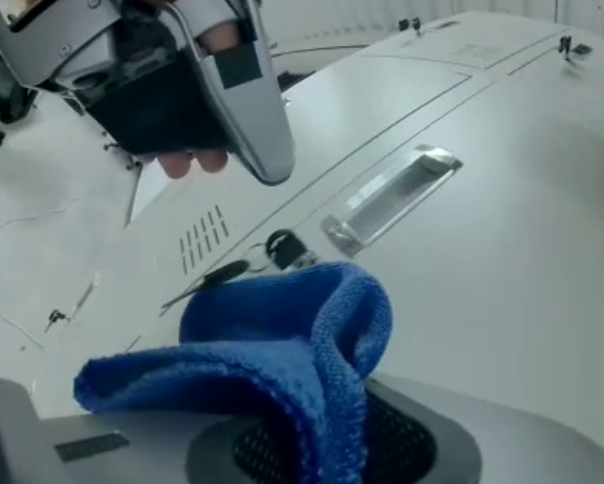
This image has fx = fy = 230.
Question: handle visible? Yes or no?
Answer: yes

